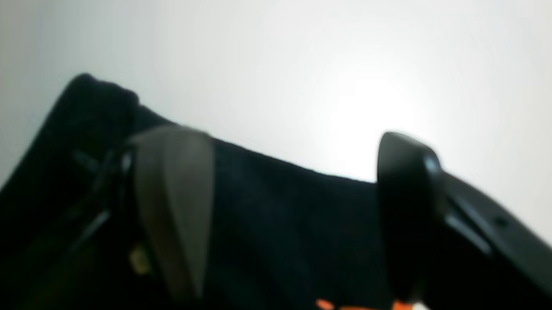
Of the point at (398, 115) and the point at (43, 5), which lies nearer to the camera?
It looks like the point at (398, 115) is nearer.
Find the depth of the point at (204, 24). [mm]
I'd say 314 millimeters.
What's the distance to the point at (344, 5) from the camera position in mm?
309 millimeters.
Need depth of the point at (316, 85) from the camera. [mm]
About 276 millimeters.
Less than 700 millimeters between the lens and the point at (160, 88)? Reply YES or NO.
YES.
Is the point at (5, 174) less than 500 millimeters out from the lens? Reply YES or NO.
YES.
